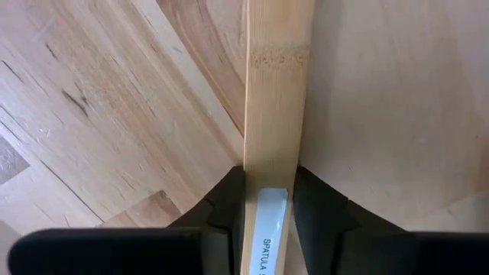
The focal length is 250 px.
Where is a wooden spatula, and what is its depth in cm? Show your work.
Location: (276, 99)
Edge pixels: (244, 136), (300, 138)
Apparent size = sqrt((300 - 244)^2 + (138 - 136)^2) = 56 px
Real size ≈ 2.0 cm
Depth = focal length * real size / apparent size = 250 * 2.0 / 56 = 8.9 cm
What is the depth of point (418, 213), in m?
0.108
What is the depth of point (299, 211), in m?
0.091
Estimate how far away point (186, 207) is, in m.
0.106
